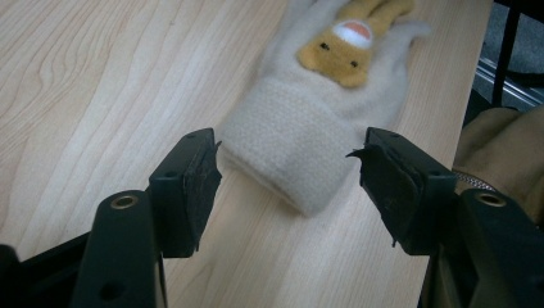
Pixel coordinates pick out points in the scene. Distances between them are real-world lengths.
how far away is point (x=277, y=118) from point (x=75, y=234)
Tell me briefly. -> Close to 132 millimeters.
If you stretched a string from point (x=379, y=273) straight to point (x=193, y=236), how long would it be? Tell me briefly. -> They're about 141 millimeters apart.
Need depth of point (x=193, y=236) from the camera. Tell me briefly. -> Its depth is about 81 millimeters.
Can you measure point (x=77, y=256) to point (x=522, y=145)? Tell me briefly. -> approx 303 millimeters
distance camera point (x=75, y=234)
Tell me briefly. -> Depth: 156 millimeters.
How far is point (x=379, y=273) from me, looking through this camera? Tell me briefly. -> Roughly 176 millimeters.
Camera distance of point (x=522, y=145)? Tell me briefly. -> Maybe 228 millimeters.
